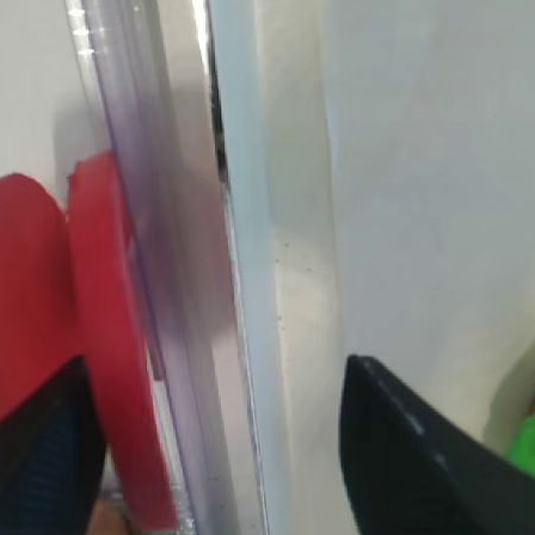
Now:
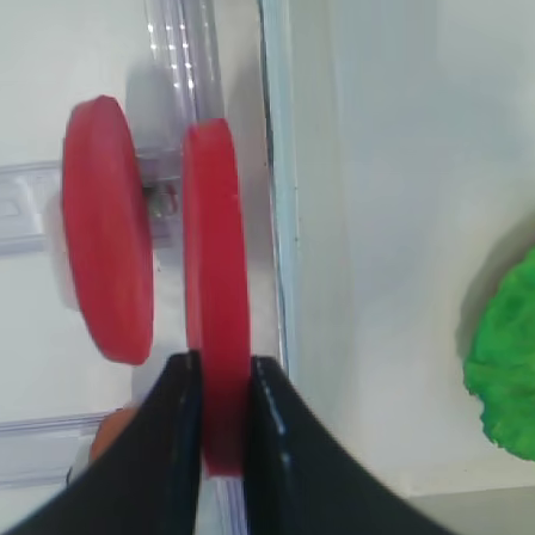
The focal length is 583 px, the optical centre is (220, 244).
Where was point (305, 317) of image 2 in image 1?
[293, 401]
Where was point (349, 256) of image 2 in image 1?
[349, 338]
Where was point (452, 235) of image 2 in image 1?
[485, 321]
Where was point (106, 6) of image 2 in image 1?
[20, 28]
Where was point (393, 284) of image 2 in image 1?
[405, 372]
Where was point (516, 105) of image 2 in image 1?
out of view
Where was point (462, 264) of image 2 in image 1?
[497, 355]
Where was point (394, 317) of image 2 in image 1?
hidden
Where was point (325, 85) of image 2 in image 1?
[318, 134]
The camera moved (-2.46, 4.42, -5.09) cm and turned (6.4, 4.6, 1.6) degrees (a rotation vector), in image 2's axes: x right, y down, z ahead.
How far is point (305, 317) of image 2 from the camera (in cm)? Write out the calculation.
In image 1: (293, 401)
Lens distortion: small
With the camera's turn undone = (293, 401) rotated by (-6.4, -4.6, -1.6) degrees = (253, 470)
Parallax in y = 470 - 317 = 153 px
Pixels from centre = 470 - 244 = 226 px
Depth = (focal length × move down - pixels from centre × move ahead) / parallax = (583 × 4.42 - 226 × (-5.09)) / 153 = (2576.86 - (-1150.34)) / 153 = 3727.2 / 153 = 24.4 cm
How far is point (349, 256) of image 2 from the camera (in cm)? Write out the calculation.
In image 1: (349, 338)
Lens distortion: small
With the camera's turn undone = (349, 338) rotated by (-6.4, -4.6, -1.6) degrees = (307, 401)
Parallax in y = 401 - 256 = 145 px
Pixels from centre = 401 - 244 = 157 px
Depth = (focal length × move down - pixels from centre × move ahead) / parallax = (583 × 4.42 - 157 × (-5.09)) / 145 = (2576.86 - (-799.13)) / 145 = 3375.99 / 145 = 23.3 cm
